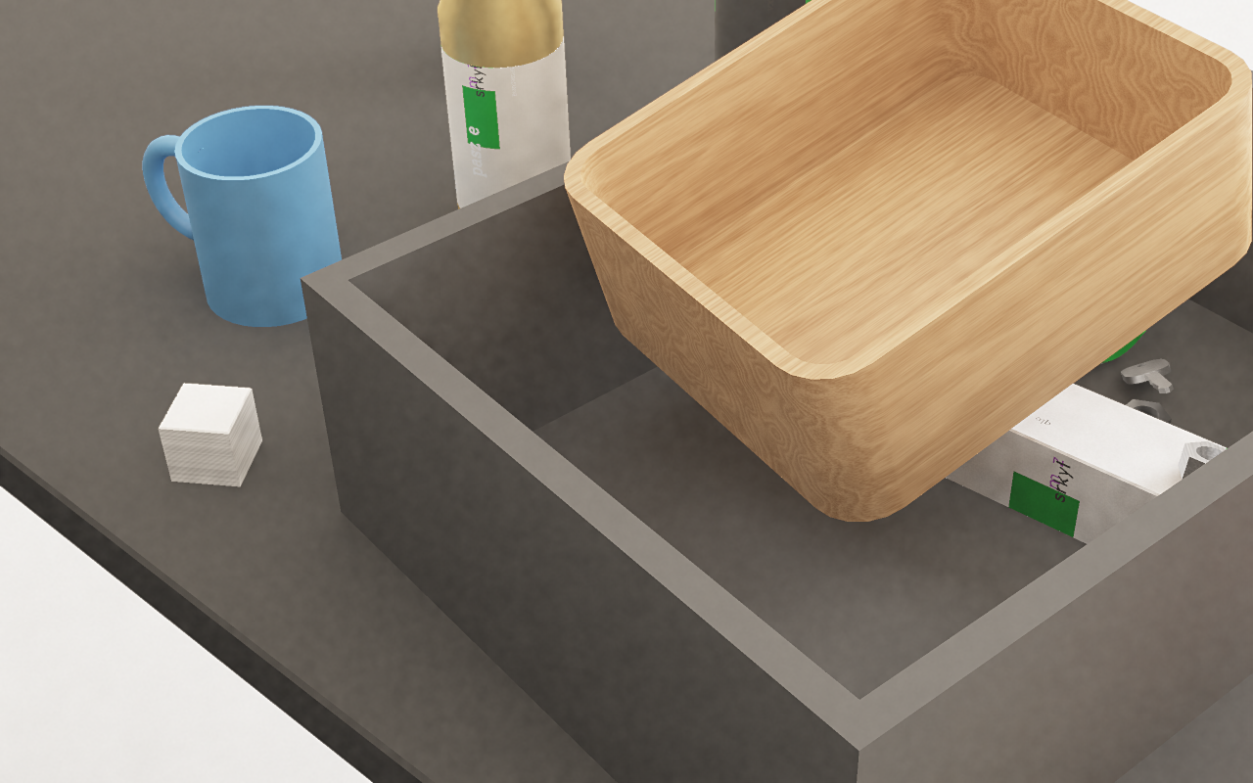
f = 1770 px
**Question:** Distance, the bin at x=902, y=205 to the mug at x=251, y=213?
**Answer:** Roughly 29.7 centimetres in a straight line.

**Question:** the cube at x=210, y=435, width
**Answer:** Around 4.7 centimetres, I'd say.

